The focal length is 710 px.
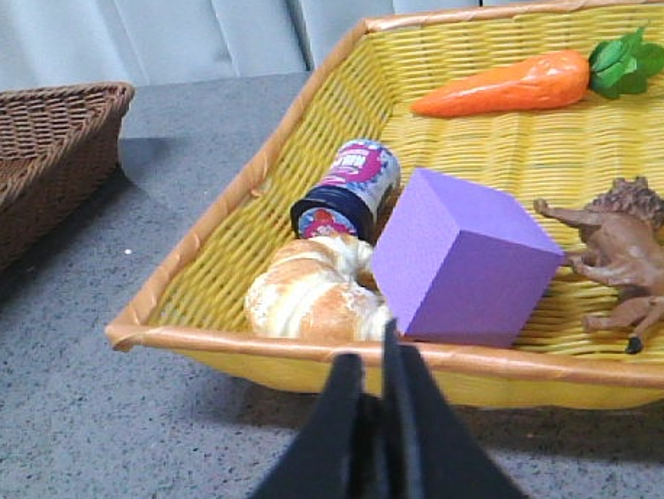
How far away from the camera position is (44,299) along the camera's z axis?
1.622ft

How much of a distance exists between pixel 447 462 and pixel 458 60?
53.5cm

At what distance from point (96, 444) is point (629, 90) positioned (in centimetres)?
42.0

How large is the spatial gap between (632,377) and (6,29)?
83.5cm

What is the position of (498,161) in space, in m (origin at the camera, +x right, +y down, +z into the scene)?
(0.117, -0.062, 0.496)

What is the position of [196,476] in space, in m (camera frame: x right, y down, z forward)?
(-0.062, 0.104, 0.340)

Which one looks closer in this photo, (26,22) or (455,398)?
(455,398)

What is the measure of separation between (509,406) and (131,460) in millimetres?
182

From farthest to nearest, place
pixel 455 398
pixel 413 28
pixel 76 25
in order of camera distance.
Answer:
pixel 76 25
pixel 413 28
pixel 455 398

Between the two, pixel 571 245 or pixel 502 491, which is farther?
pixel 571 245

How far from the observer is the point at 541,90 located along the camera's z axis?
51.5 centimetres

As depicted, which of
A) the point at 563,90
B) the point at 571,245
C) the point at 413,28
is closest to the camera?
the point at 571,245

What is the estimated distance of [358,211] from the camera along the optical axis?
0.423 meters

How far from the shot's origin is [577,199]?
44.4 cm

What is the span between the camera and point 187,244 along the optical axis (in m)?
0.387

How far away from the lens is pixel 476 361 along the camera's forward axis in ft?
0.884

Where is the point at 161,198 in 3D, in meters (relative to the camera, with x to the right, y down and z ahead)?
(-0.138, -0.042, 0.585)

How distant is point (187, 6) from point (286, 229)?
1.373 feet

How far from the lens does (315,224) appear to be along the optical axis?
421mm

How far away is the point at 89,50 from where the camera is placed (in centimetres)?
84.5

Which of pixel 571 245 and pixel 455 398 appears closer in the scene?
pixel 455 398

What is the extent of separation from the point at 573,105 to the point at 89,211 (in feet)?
1.288

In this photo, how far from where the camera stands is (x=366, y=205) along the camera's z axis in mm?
427
